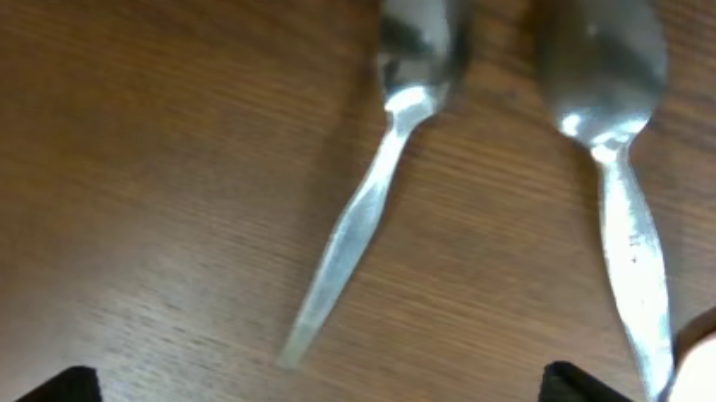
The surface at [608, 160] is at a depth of 143 mm.
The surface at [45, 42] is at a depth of 171 mm.
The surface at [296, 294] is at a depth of 184 mm.
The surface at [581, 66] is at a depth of 138 mm.
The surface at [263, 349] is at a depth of 194 mm.
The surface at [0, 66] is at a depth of 177 mm.
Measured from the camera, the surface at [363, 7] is 151 mm away.
